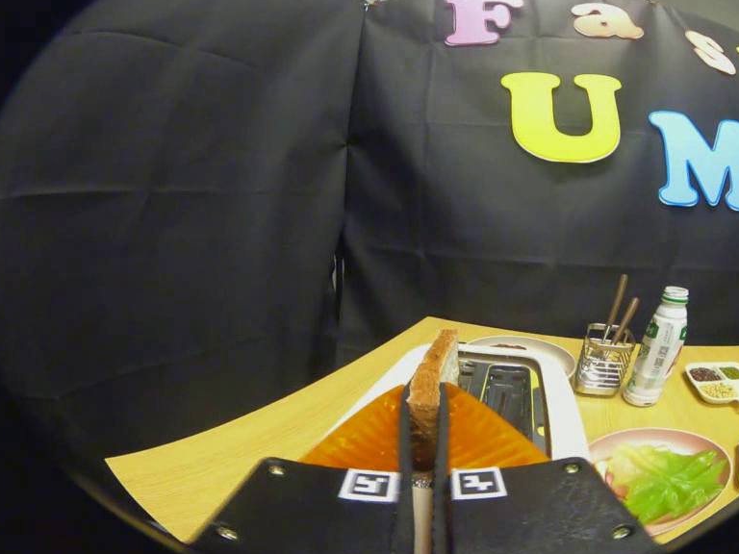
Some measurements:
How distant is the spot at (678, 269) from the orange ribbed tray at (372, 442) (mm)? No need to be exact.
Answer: Around 798 millimetres, point to point.
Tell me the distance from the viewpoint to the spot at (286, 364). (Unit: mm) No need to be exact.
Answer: About 827 millimetres from the camera.
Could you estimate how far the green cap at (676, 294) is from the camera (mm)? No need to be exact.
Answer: It's 258 millimetres away.
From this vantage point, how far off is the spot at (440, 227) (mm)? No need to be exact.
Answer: 777 millimetres.
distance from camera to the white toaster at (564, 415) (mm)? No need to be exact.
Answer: Roughly 131 millimetres.
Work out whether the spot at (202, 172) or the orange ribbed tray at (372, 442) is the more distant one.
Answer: The spot at (202, 172) is deeper.
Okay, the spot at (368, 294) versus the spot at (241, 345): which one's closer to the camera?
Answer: Pretty sure it's the spot at (241, 345).
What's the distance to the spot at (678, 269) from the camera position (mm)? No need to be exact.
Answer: It's roughly 463 millimetres from the lens.
